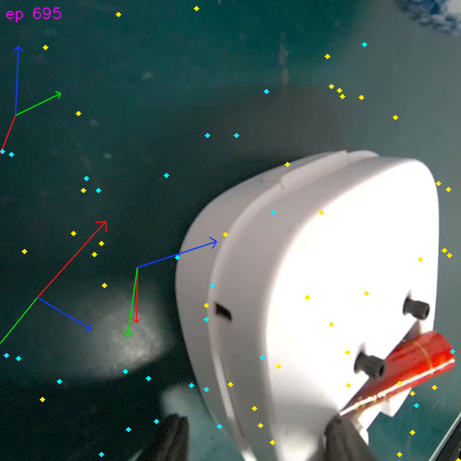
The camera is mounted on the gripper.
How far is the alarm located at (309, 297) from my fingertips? 5 centimeters
